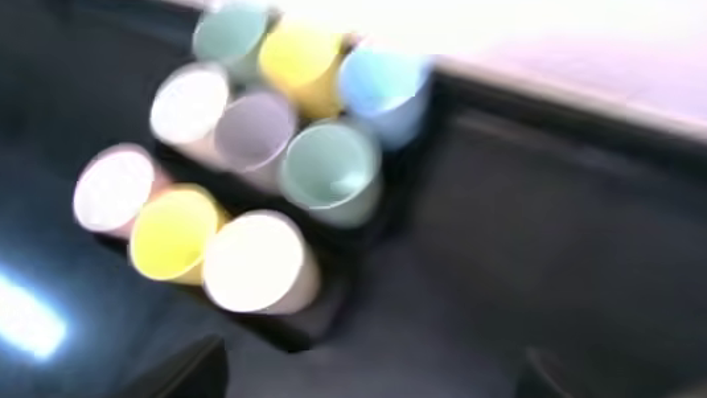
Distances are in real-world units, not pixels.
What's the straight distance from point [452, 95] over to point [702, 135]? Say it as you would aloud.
twenty-one centimetres

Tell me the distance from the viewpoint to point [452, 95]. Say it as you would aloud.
forty-one centimetres

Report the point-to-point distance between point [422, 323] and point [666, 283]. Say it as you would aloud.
twenty centimetres

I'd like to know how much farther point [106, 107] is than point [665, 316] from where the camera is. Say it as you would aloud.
twenty-two centimetres

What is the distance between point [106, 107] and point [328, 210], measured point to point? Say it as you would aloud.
thirty-seven centimetres

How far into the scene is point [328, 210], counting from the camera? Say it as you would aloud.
thirty-four centimetres

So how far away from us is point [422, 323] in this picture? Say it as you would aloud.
thirty-six centimetres

